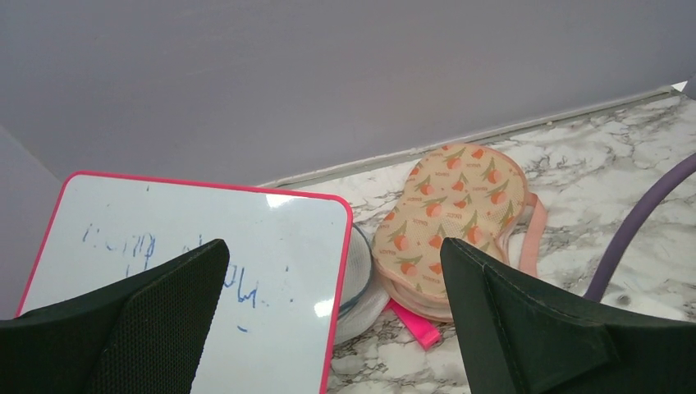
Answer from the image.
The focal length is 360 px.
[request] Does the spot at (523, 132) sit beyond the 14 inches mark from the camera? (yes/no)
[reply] yes
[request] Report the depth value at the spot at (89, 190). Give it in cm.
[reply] 47.4 centimetres or so.
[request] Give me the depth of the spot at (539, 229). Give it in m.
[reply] About 0.509 metres from the camera.
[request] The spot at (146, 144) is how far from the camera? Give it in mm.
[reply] Roughly 591 millimetres.
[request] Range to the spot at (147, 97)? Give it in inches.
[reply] Roughly 21.1 inches from the viewpoint.
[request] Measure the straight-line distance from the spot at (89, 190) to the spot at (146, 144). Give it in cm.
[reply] Roughly 14.3 centimetres.
